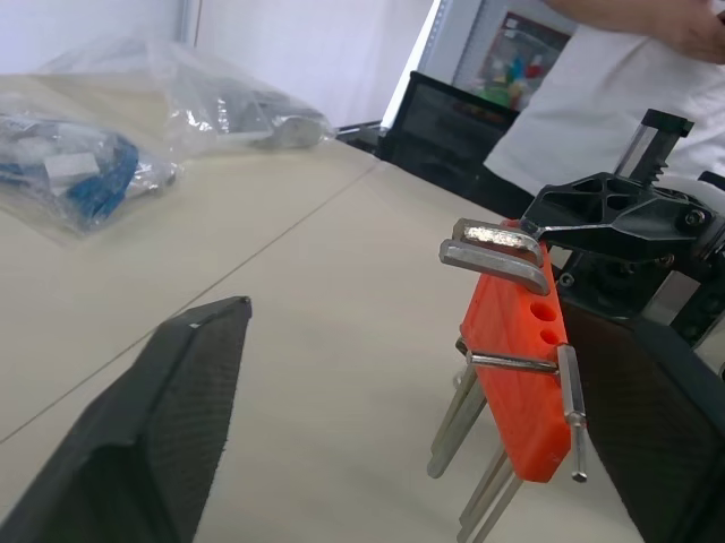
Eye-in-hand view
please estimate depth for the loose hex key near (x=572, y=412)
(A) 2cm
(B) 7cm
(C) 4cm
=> (B) 7cm
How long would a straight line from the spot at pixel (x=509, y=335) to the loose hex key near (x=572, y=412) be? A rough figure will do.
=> 2cm
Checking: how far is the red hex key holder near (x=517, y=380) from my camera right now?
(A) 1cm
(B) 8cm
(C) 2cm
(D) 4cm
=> (B) 8cm
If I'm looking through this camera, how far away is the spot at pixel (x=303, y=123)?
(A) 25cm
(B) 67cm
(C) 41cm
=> (B) 67cm
